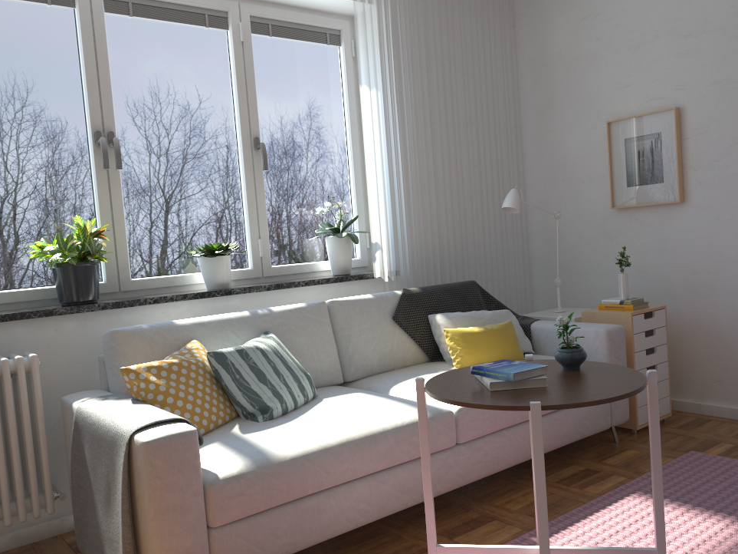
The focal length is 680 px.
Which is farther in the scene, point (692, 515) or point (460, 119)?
point (460, 119)

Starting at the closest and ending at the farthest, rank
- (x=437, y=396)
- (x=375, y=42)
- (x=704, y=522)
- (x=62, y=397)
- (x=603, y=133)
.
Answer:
(x=437, y=396) → (x=704, y=522) → (x=62, y=397) → (x=375, y=42) → (x=603, y=133)

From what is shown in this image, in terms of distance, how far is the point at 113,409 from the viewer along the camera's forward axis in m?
2.27

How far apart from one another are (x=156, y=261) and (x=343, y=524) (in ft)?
5.54

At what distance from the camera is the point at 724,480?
2786 mm

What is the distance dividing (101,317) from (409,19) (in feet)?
7.75

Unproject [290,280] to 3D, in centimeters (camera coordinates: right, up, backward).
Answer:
(-42, -2, -368)

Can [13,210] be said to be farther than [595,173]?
No

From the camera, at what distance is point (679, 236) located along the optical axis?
383cm

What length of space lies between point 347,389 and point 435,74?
2030 mm

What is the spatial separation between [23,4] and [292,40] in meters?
1.37

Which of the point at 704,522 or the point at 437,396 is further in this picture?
the point at 704,522

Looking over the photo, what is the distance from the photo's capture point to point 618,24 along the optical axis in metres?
4.01

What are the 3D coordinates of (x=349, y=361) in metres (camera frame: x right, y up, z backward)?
(-0.09, -0.40, -3.26)

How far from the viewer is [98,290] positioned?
2.98m

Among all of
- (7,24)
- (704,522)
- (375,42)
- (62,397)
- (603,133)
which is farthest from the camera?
(603,133)

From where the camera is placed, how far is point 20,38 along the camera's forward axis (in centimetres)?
300

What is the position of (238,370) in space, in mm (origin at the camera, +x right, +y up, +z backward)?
(-497, -356, -2593)

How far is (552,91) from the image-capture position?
443cm

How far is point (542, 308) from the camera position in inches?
183

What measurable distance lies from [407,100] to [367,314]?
4.38 ft

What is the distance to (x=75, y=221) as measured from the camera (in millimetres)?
2952

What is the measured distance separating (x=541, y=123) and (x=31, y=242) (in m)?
3.15
